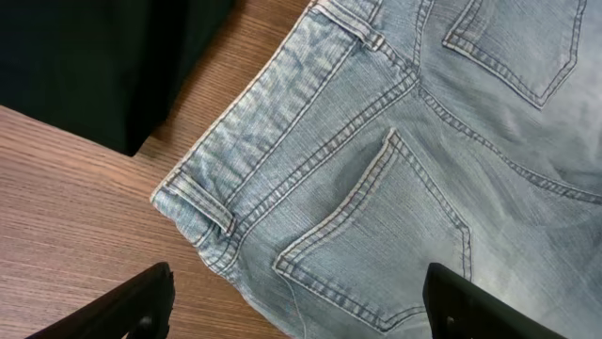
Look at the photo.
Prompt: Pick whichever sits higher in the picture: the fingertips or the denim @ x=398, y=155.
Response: the denim @ x=398, y=155

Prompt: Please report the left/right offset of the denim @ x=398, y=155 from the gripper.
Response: right by 7.4 cm

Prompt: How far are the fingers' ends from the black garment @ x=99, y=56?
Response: 14.5 cm

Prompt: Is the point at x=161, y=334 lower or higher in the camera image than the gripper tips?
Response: lower

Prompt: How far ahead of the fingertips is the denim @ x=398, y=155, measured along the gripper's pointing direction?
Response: 14.1 cm

